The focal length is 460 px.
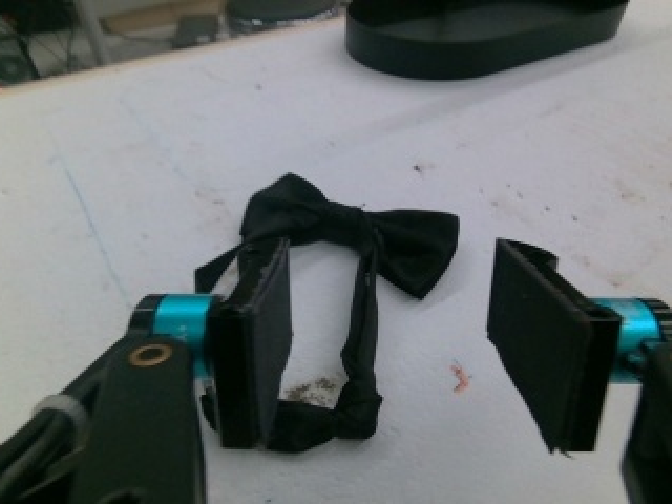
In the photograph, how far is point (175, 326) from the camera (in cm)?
7.8

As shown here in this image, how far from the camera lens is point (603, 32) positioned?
40.2 centimetres

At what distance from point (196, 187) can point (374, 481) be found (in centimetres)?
17.5

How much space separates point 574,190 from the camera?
246 millimetres

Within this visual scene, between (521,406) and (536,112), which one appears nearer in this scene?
(521,406)

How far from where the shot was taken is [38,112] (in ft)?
1.025

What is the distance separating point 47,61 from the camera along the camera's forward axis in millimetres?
1978

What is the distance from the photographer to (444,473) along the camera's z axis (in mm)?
141

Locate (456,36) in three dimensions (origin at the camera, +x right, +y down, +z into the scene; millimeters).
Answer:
(114, -204, 426)

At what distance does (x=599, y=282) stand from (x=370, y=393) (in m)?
0.122

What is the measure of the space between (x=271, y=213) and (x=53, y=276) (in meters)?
0.100

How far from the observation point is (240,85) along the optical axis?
0.343 metres

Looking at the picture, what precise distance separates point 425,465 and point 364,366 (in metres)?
0.036

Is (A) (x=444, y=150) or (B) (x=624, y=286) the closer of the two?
(B) (x=624, y=286)

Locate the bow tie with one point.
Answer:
(347,225)

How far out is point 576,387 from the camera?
0.071 meters

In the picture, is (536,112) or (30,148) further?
(536,112)

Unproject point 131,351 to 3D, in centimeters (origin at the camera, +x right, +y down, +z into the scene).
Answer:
(-3.0, 1.5, 6.7)
